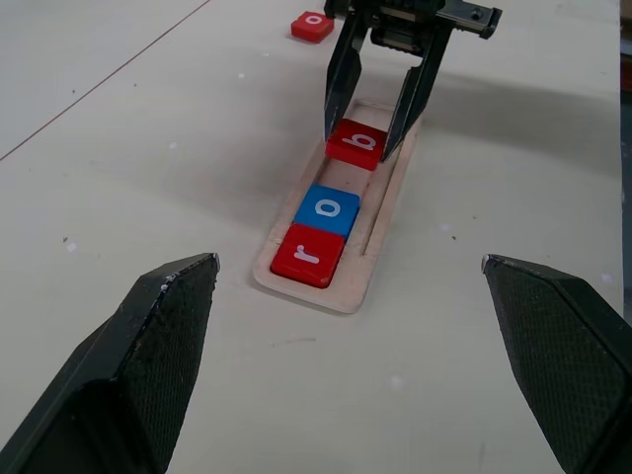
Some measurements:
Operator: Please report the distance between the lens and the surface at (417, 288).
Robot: 0.193m
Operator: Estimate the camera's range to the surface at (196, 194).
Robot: 0.223m
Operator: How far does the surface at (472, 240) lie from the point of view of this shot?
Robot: 0.210m
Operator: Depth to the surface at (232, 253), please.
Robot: 0.201m
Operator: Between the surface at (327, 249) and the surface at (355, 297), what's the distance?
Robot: 0.029m
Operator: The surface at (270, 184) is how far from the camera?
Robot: 0.229m
